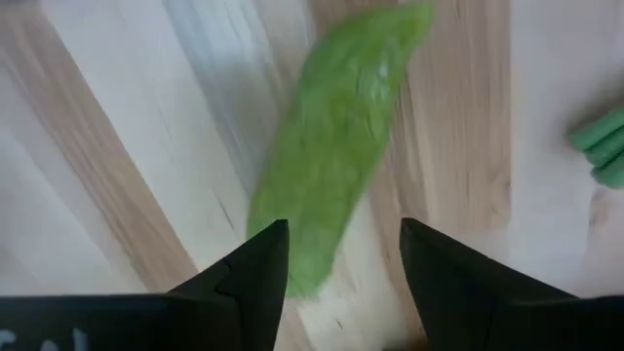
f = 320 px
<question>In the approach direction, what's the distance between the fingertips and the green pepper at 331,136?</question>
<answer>41 mm</answer>
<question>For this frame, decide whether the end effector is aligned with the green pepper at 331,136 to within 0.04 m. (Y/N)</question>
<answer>Y</answer>
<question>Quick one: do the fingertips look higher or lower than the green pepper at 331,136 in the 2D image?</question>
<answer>lower</answer>
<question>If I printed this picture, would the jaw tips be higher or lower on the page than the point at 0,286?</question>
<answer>higher</answer>
